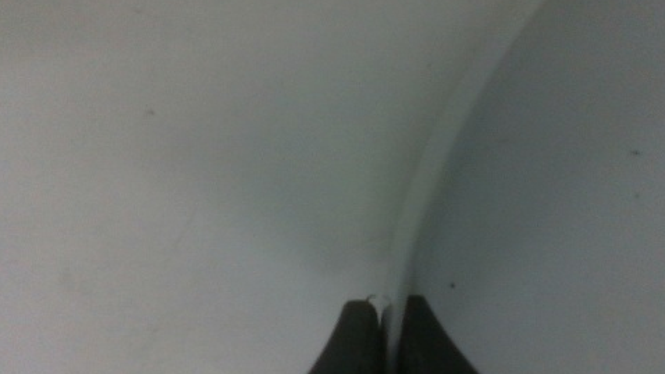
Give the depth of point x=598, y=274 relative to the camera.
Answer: Approximately 13.5 centimeters.
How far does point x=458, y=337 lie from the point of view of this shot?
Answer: 13.5 centimeters.
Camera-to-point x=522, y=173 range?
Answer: It's 12.6 centimeters away.
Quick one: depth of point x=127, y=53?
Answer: The camera is 11.3 centimeters from point x=127, y=53.
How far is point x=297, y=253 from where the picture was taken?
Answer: It's 12.8 centimeters away.
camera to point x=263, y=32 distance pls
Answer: Its depth is about 11.7 centimeters.
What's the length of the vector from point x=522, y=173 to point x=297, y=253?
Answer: 4.9 centimeters
